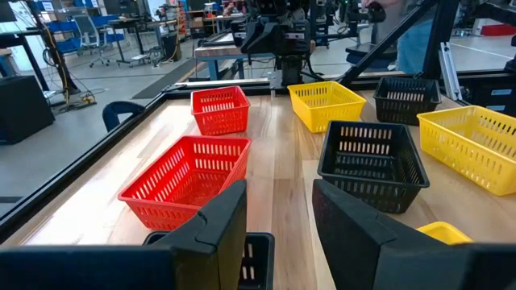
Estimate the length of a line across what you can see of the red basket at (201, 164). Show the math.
Physical size ≈ 16.6 cm
Opposite edges: (137, 214), (239, 137)
Size in the image = √((239 − 137)² + (214 − 137)²) = 128 px
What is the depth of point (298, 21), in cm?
54.4
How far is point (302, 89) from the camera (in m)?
0.60
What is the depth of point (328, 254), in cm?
8.9
